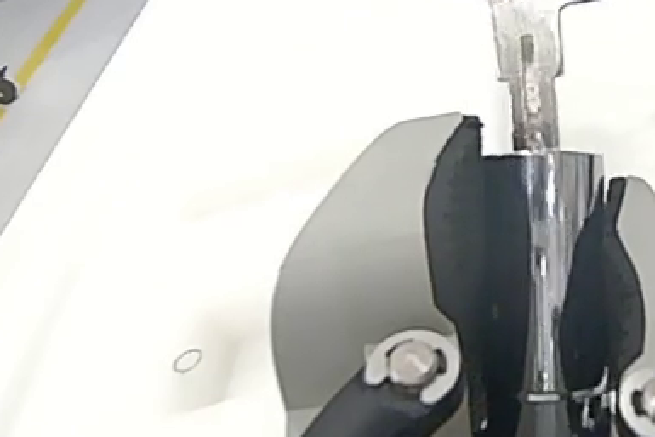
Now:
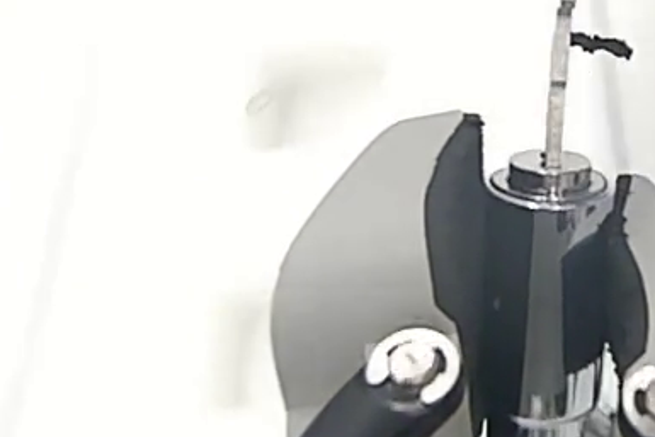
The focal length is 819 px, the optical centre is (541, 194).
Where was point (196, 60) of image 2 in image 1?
[142, 319]
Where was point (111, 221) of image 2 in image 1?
out of view
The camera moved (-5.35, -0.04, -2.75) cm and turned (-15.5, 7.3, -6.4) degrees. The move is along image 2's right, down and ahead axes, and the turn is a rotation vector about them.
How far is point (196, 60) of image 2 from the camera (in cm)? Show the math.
Match in image 1: (142, 319)
Lens distortion: small
With the camera's turn undone = (142, 319) rotated by (15.5, -7.3, 6.4) degrees = (2, 42)
Shift in x = 2 - 196 = -194 px
Pixels from centre = 2 - 541 = -539 px
Depth = (focal length · move right - pixels from centre · move ahead) / shift = (819 · (-5.35) - (-539) · (-2.75)) / (-194) = (-4381.65 - 1482.25) / (-194) = -5863.9 / (-194) = 30.2 cm
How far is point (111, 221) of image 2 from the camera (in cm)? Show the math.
Match in image 1: out of view, so can't triangulate
Depth ≈ 26.8 cm
